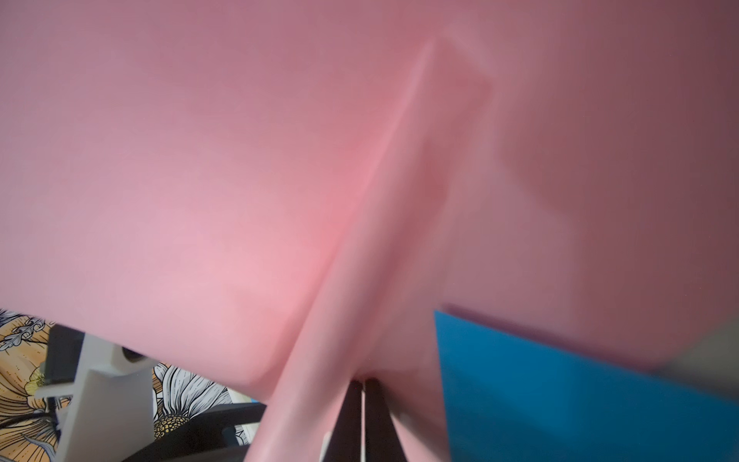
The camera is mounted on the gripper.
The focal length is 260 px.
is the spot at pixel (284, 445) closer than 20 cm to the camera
yes
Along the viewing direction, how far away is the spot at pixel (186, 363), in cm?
8.9 cm
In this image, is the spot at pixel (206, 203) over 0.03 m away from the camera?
yes
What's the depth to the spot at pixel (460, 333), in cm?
7.5 cm
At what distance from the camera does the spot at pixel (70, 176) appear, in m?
0.065 m
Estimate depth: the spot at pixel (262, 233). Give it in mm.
69 mm
